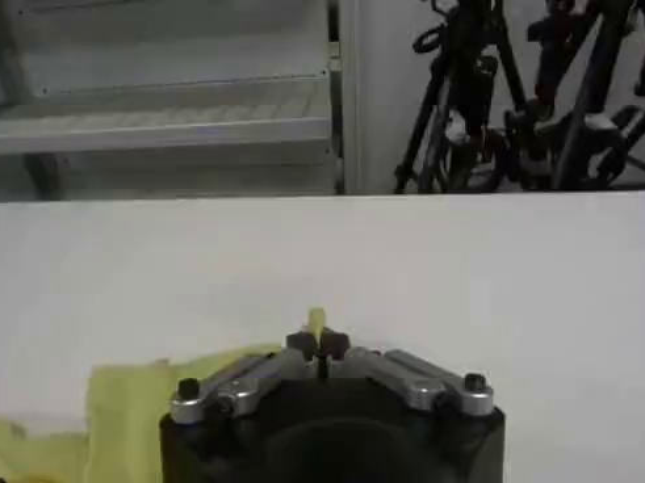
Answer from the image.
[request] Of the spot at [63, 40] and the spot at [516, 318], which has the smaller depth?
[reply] The spot at [516, 318].
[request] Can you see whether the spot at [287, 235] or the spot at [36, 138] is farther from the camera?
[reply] The spot at [36, 138].
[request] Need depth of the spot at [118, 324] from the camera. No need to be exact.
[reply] 253 mm.
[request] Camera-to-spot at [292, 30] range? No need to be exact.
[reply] 1063 mm.
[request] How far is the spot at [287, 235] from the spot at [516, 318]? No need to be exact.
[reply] 167 mm.
